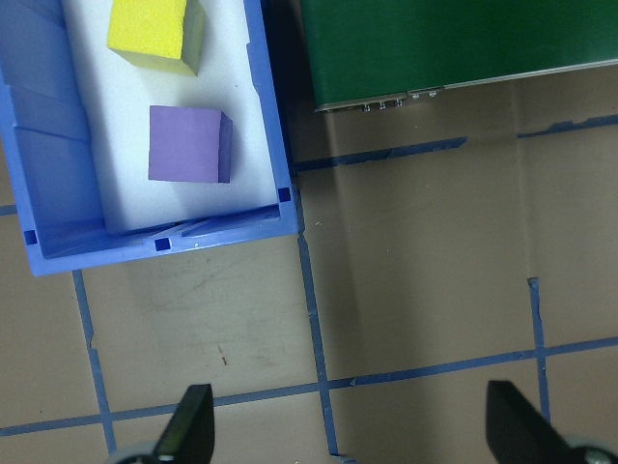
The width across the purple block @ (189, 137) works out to 6.6 centimeters.
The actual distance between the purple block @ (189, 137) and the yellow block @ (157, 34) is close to 8.4 centimeters.
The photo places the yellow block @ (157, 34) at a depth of 35.6 centimeters.
